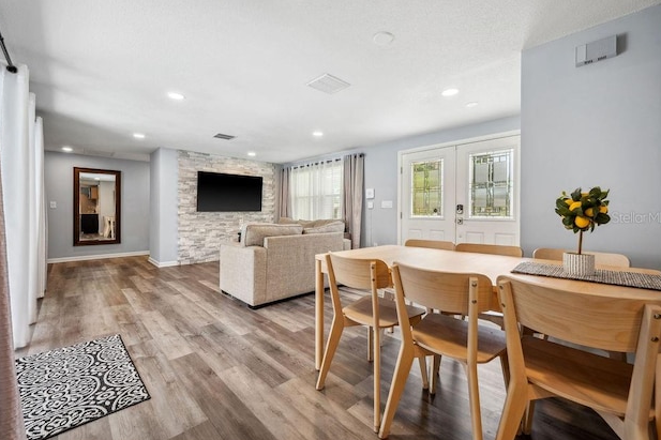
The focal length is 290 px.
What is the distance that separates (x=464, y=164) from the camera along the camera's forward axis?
4.32 metres

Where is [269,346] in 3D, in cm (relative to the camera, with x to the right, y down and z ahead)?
(-50, 104, 239)

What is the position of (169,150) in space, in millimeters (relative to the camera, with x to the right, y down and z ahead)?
(-3239, -1408, 5862)

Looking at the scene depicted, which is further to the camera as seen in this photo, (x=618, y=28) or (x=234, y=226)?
(x=234, y=226)

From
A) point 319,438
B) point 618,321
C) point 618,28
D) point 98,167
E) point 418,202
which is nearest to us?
point 618,321

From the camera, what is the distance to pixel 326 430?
4.86 ft

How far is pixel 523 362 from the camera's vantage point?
1.11m

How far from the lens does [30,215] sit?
2.66 meters

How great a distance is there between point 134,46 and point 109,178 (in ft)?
18.7

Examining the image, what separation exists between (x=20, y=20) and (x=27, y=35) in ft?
0.65

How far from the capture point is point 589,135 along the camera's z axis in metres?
2.03

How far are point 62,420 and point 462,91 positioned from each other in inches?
157

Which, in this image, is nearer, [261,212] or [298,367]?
[298,367]

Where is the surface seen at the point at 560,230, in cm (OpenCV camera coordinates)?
(171, 8, 214)

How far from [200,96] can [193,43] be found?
3.56ft

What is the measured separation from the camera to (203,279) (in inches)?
185

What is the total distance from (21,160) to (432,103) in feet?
12.9

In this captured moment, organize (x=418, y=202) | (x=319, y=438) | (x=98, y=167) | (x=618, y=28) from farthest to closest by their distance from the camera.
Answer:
(x=98, y=167) → (x=418, y=202) → (x=618, y=28) → (x=319, y=438)

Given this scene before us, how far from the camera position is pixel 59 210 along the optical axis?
20.2 feet

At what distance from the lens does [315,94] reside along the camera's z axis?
315 cm

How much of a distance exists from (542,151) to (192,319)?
3.50 meters

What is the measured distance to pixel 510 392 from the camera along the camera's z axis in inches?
43.3

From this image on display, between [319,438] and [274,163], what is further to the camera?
[274,163]
